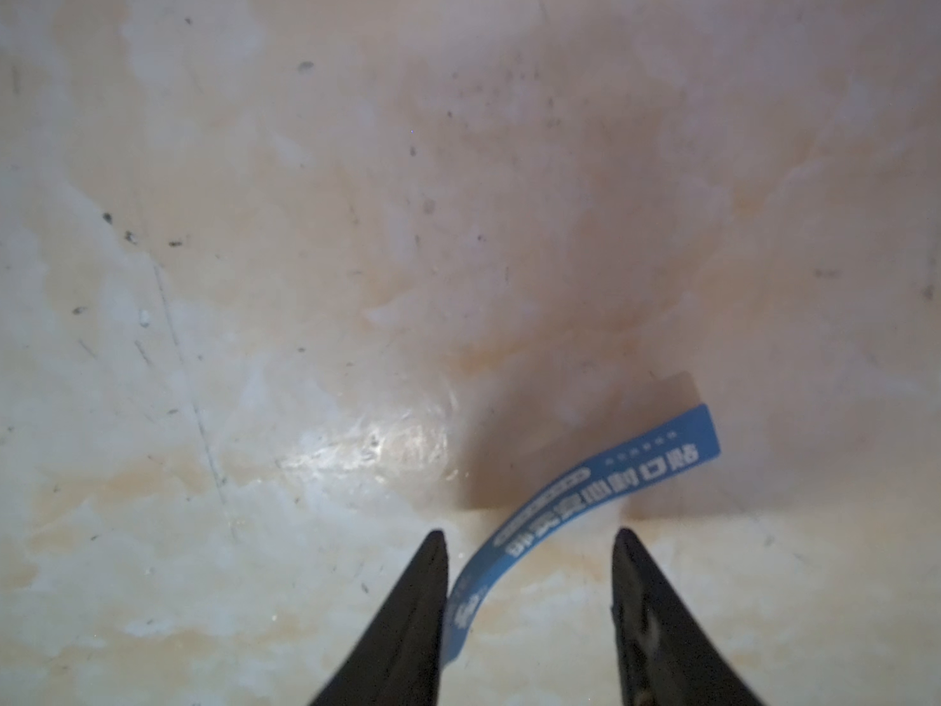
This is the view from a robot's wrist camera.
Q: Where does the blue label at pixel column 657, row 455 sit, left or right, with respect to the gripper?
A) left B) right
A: B)
